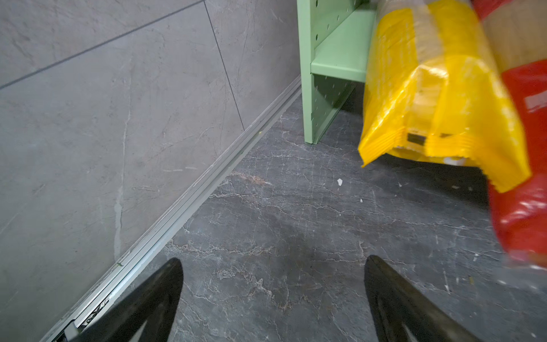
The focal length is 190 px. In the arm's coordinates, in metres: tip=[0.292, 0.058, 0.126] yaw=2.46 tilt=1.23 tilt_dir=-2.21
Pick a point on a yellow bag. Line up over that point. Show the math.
Yellow bag: pixel (429, 98)
Spot straight below the gripper: (289, 310)
Offset right in the picture ≈ 0.083 m
Offset up in the picture ≈ 0.055 m
Picture right, in the arm's axes = (cos(yaw), sin(yaw)) = (cos(2.46), sin(2.46)) = (-0.777, 0.630)
Picture up, in the arm's axes = (-sin(yaw), cos(yaw)) = (-0.630, -0.777)
Move = offset right × picture right + offset up × picture up = 0.083 × (-0.777, 0.630) + 0.055 × (-0.630, -0.777) = (-0.099, 0.010) m
New position = tip + move = (0.292, 0.058) + (-0.099, 0.010) = (0.193, 0.068) m
Length of the move = √((-0.099)² + 0.010²) = 0.100 m
Lined up before moving (within 0.02 m)? 0.100 ≥ 0.02, so no
